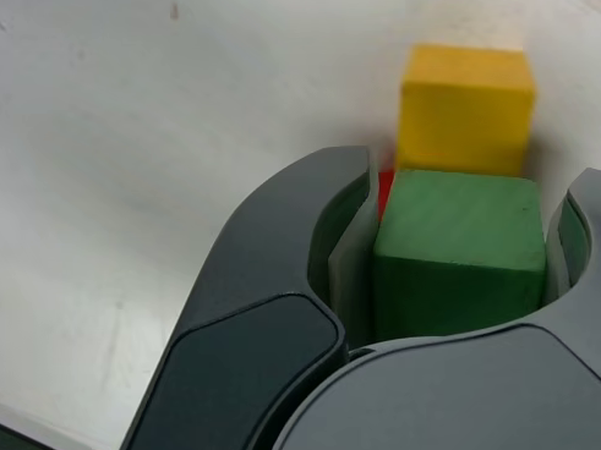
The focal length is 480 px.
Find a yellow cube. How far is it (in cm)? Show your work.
Location: (468, 98)
Edge pixels: (401, 104), (531, 115)
Size in pixels = sqrt((531 - 401)^2 + (115 - 104)^2) = 130 px
Physical size ≈ 3.6 cm
Distance = focal length * physical size / size in pixels = 480 * 3.6 / 130 = 13.3 cm
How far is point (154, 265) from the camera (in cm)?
25.5
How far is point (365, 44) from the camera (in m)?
0.173
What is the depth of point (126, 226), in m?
0.242
